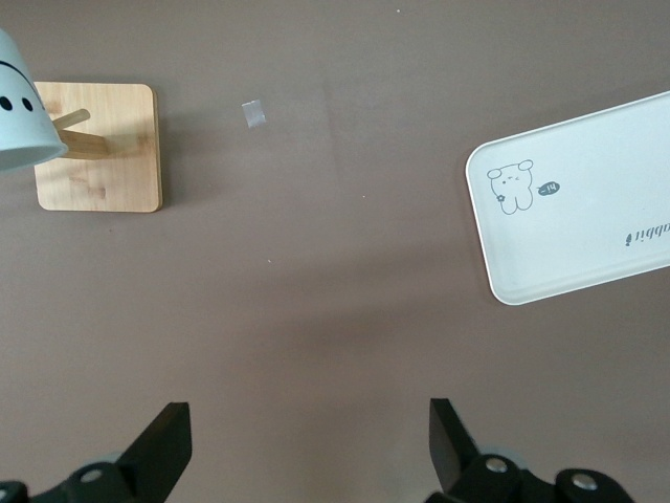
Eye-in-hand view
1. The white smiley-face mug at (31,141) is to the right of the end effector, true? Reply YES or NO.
NO
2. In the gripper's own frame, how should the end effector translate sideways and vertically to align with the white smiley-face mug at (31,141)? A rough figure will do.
left: 20 cm; up: 13 cm
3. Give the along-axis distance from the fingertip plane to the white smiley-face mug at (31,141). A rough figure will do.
12 cm
